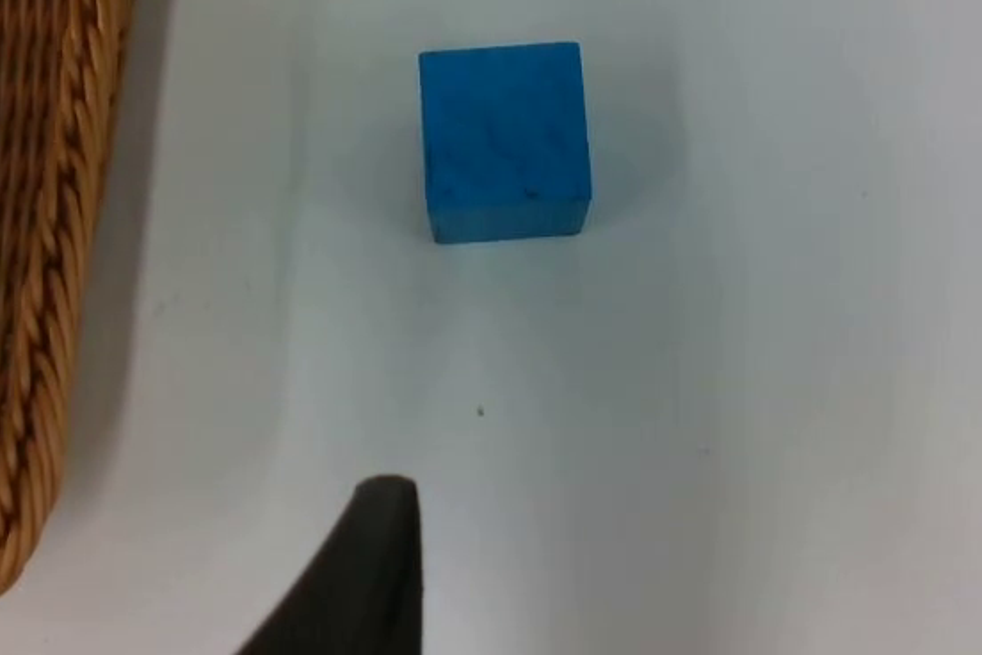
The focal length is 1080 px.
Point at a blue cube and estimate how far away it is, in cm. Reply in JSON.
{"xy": [502, 139], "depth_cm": 32.0}
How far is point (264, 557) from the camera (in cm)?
34.4
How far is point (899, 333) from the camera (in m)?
0.355
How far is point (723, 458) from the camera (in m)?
0.347
